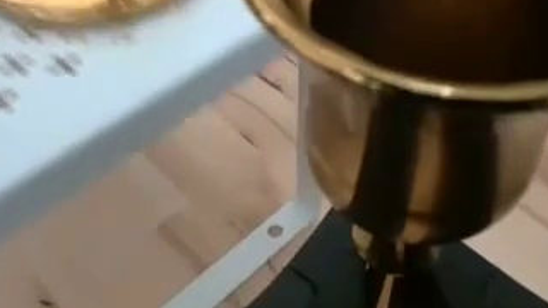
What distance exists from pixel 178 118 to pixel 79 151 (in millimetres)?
23

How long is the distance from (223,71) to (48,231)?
0.165 metres

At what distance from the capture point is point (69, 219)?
0.265 meters

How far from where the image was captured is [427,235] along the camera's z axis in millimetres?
72

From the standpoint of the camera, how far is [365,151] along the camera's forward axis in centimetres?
6.7

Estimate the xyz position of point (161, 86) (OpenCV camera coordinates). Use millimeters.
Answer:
(-25, -16, 128)

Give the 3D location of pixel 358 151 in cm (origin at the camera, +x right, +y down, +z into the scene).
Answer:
(1.1, 0.0, 6.7)

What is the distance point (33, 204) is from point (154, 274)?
0.445ft

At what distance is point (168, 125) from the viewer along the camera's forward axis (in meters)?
0.130

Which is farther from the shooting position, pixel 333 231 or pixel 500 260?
pixel 500 260

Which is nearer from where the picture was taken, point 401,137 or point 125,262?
point 401,137

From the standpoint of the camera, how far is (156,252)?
25.4 cm

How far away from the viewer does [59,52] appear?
13.6 cm

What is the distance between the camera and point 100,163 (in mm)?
124

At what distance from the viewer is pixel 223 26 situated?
0.139m

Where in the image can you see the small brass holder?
(461, 40)

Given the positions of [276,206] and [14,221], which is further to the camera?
[276,206]

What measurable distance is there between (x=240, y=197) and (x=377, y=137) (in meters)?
0.209
